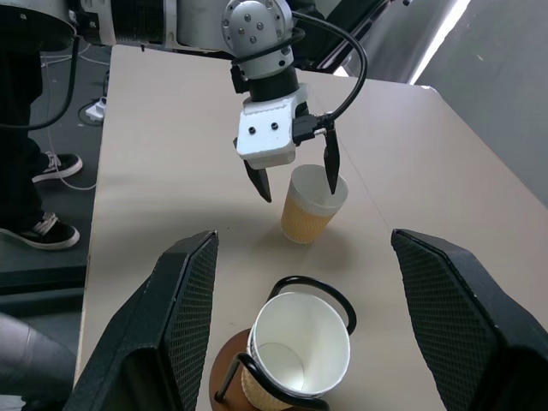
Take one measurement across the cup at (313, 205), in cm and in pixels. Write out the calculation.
True size ≈ 6.1 cm
Edges: (286, 199), (337, 211)
Size in pixels = √((337 − 286)² + (211 − 199)²) = 52 px
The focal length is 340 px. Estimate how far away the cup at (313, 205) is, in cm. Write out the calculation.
Depth = focal length × true size / size in pixels = 340 × 6.1 / 52 = 39.9 cm
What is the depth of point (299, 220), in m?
0.409
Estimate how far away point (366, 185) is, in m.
0.557
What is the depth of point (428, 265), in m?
0.082
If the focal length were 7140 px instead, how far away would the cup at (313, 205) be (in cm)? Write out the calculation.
Depth = focal length × true size / size in pixels = 7140 × 6.1 / 52 = 837.6 cm
